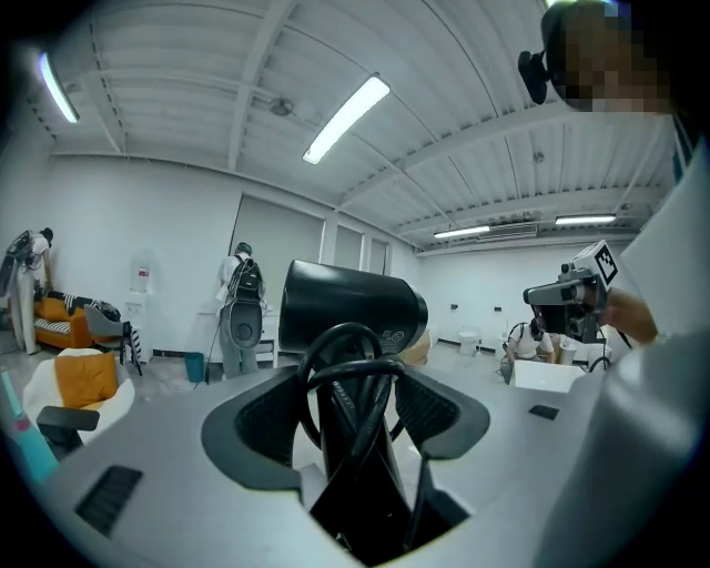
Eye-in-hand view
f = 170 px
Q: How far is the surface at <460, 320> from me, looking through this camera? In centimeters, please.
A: 408 cm
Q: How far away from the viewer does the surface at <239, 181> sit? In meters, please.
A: 2.17 m
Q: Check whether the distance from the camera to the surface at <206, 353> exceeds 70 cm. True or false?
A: true
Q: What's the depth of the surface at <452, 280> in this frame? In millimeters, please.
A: 4426 mm
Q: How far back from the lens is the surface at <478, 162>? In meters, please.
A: 1.64 m
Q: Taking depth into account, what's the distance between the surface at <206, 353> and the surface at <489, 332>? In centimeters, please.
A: 551 cm
